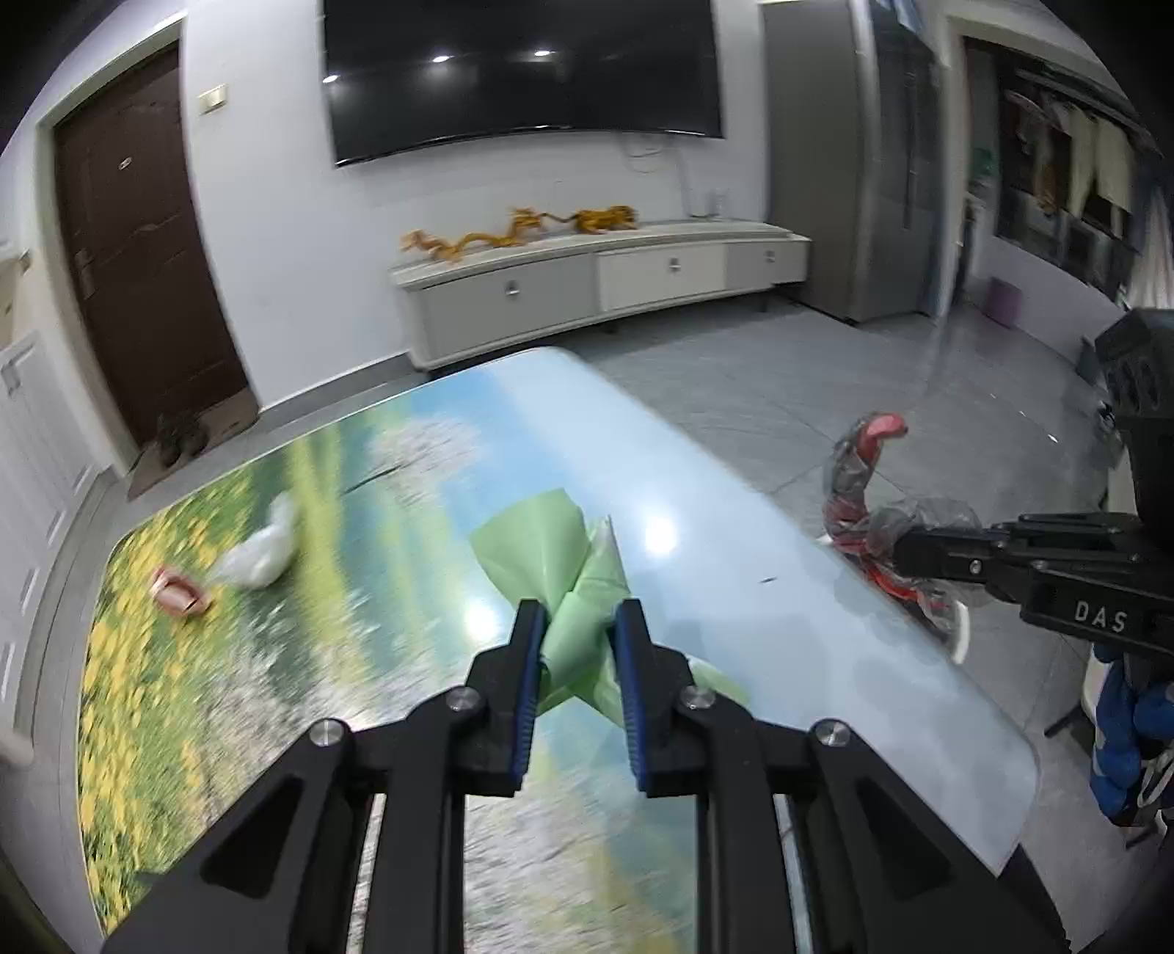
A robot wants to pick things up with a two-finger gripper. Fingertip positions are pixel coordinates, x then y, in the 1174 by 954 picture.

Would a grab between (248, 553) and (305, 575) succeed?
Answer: Yes

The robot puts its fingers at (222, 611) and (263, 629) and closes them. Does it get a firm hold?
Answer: No

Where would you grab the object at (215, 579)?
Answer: [[258, 528], [318, 547]]

